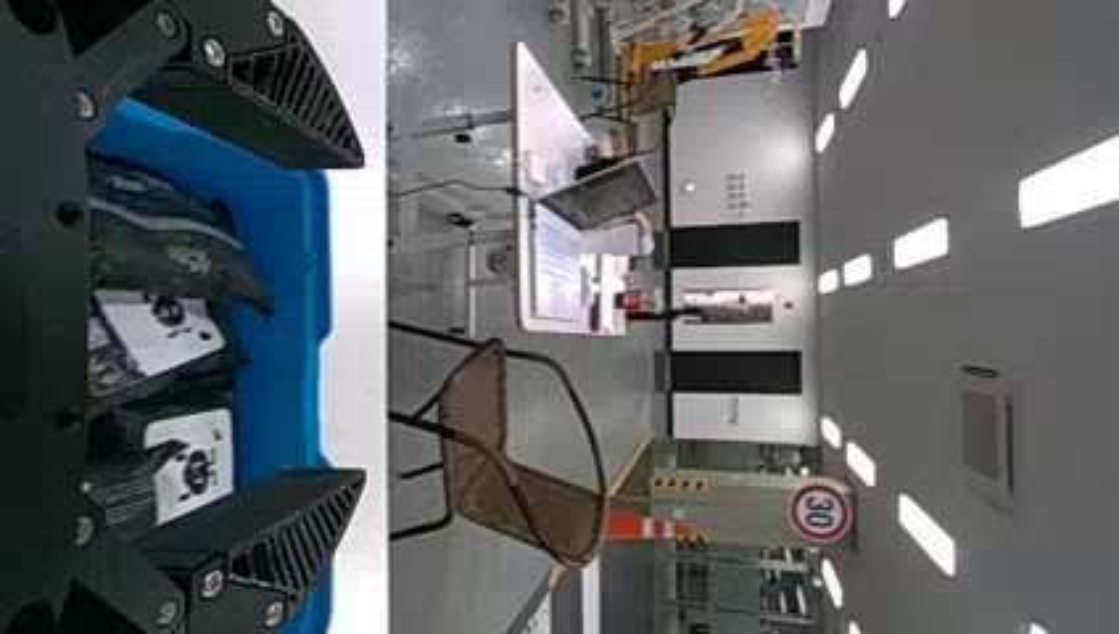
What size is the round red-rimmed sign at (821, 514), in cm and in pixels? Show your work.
Real size ≈ 47.2 cm
Edges: (799, 492), (843, 536)
Apparent size = √((843 - 799)² + (536 - 492)²) = 62 px
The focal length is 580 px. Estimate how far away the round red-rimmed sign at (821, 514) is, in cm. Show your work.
Distance = focal length × real size / apparent size = 580 × 47.2 / 62 = 441.5 cm
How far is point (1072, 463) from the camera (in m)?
2.704
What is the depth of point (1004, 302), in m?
3.333
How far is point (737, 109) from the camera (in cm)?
722.7
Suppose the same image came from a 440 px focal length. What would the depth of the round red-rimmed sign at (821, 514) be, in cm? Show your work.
Distance = focal length × real size / apparent size = 440 × 47.2 / 62 = 335.0 cm
